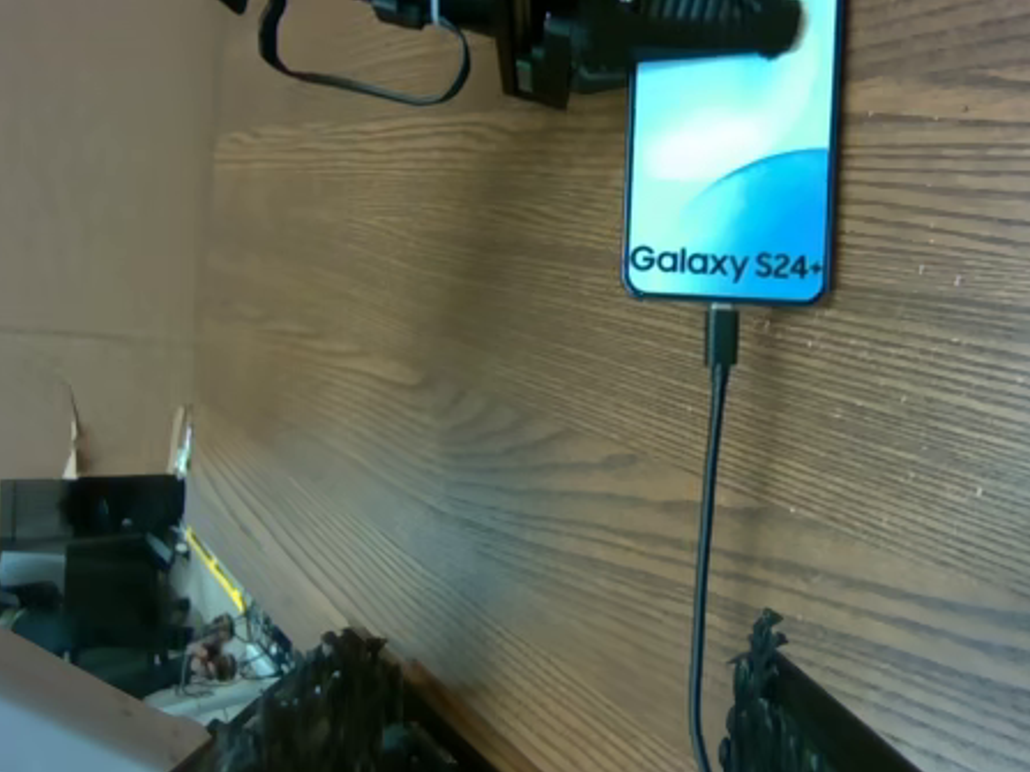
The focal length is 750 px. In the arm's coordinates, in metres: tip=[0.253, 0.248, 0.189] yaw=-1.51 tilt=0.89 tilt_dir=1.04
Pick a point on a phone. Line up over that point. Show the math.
Phone: at (731, 162)
Going straight down, the gripper lands at: (1017, 530)
Error right in the picture: about -0.087 m
Error up in the picture: about 0.131 m
Picture right, in the arm's axes = (cos(yaw), sin(yaw)) = (cos(-1.51), sin(-1.51)) = (0.061, -0.998)
Picture up, in the arm's axes = (-sin(yaw), cos(yaw)) = (0.998, 0.061)
Move = error right * picture right + error up * picture up = -0.087 * (0.061, -0.998) + 0.131 * (0.998, 0.061) = (0.125, 0.095) m
New position = tip + move = (0.253, 0.248) + (0.125, 0.095) = (0.378, 0.343) m
Length of the move = sqrt(0.125^2 + 0.095^2) = 0.157 m
Already lined up (within 0.02 m)? 0.157 >= 0.02, so no
